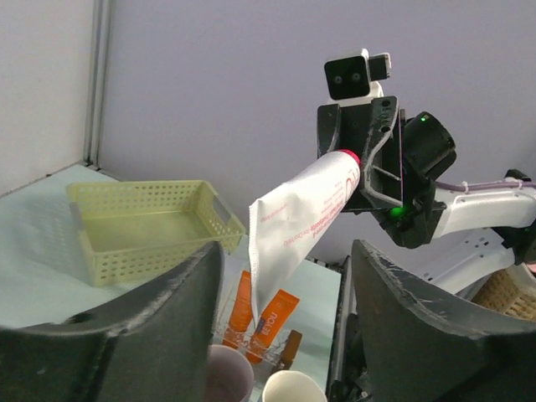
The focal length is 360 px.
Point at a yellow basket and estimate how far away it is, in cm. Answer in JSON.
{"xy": [146, 221], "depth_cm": 79.3}
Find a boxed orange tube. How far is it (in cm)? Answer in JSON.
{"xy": [282, 305], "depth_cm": 50.6}
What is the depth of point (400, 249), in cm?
89.6
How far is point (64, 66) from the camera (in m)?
0.76
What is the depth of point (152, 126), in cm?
89.8
